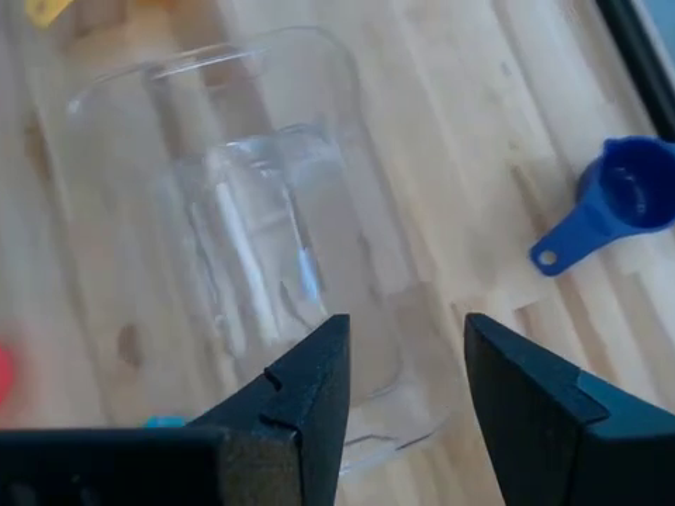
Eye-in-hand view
Q1. Quick check: fingertips to the blue cup, along the approach axis, how far?
A1. Counting only the direction the gripper points, the blue cup is ahead of the jaw tips by 11.2 inches.

Q2. is the blue cup left of the jaws
A2. No.

